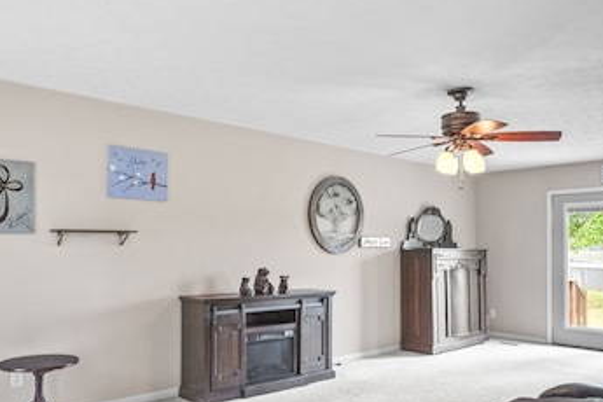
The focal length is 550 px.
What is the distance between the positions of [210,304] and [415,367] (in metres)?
2.54

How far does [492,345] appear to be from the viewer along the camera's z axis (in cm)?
706

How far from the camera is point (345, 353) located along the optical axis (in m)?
6.15

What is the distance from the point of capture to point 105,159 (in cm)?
438

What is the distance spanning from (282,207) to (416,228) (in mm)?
2271

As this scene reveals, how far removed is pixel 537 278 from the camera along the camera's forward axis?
7382 mm

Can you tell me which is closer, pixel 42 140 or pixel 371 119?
pixel 42 140

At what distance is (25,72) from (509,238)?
6333 mm

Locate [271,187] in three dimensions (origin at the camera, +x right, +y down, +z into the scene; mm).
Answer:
(-300, -112, 5587)

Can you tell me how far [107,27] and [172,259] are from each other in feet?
7.17

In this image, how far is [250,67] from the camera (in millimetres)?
3689

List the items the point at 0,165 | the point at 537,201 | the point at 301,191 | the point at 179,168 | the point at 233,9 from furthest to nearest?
1. the point at 537,201
2. the point at 301,191
3. the point at 179,168
4. the point at 0,165
5. the point at 233,9

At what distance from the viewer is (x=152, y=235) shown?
4601 mm

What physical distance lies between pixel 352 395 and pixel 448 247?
329 cm

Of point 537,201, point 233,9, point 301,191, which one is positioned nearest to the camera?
point 233,9

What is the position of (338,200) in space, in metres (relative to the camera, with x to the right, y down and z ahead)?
(0.41, 0.01, 6.24)

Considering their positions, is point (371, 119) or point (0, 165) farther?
point (371, 119)

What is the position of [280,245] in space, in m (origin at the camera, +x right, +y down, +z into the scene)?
(-0.22, 0.47, 5.60)

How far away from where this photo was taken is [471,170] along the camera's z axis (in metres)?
3.93

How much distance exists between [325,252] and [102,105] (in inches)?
110

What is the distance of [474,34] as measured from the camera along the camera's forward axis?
3150 mm

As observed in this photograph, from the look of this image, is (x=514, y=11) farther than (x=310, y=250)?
No

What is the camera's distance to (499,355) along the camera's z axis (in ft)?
20.8
